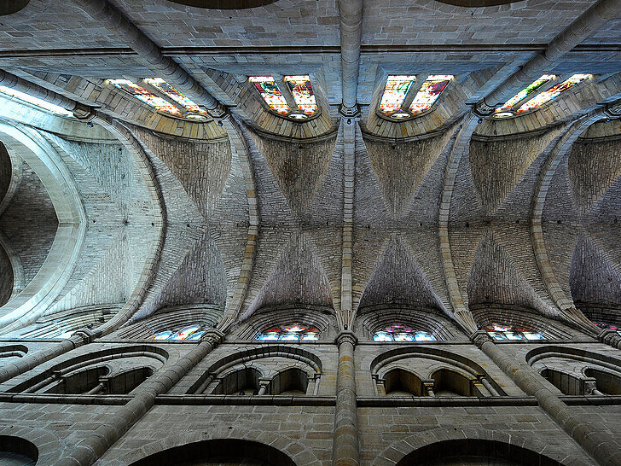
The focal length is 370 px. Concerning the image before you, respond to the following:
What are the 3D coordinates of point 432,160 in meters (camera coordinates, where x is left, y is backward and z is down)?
(-3.91, -11.28, -2.30)

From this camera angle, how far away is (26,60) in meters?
7.06

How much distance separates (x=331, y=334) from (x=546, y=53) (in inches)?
330

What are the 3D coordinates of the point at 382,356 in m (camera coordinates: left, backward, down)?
(-1.80, -8.87, 2.96)

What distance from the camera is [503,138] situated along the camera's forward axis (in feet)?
37.7

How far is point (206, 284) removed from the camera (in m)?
14.1

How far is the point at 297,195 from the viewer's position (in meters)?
12.8

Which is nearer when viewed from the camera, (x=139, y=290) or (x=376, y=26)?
(x=376, y=26)

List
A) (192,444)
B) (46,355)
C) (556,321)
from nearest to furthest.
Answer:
(192,444), (46,355), (556,321)

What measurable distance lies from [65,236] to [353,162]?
424 inches

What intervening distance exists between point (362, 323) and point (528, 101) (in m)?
8.29

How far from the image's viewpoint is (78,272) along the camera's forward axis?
1392cm

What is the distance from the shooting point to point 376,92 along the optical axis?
367 inches

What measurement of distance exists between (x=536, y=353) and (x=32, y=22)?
12.1 meters

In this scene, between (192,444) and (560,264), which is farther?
(560,264)

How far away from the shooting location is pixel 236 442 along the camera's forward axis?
5.80 meters

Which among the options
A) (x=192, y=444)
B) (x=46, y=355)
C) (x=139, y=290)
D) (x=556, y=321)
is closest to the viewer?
(x=192, y=444)

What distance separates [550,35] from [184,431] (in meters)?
8.91

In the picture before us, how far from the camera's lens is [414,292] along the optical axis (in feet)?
42.2

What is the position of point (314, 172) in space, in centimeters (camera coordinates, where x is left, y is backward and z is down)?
(-21, -1231, -204)

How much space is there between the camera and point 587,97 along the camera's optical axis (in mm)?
8378

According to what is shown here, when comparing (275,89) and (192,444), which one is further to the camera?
(275,89)

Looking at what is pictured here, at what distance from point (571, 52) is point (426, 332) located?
8290mm
